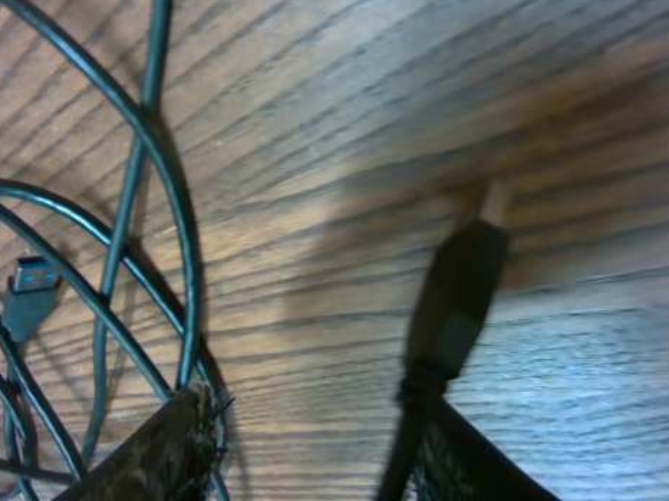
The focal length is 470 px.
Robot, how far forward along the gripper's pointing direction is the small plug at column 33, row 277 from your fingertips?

6.5 centimetres

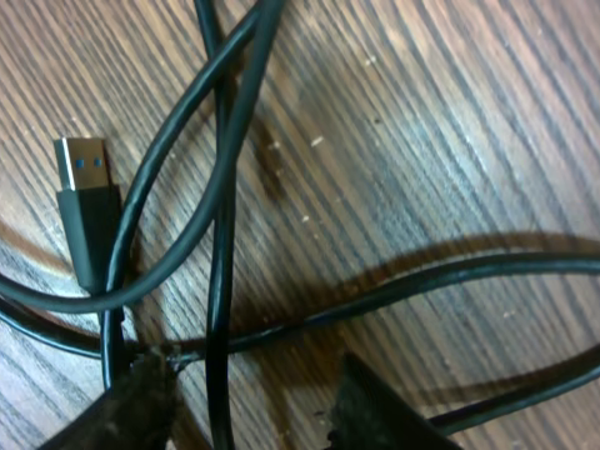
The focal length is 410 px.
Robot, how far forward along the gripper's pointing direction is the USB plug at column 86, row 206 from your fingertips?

2.3 centimetres

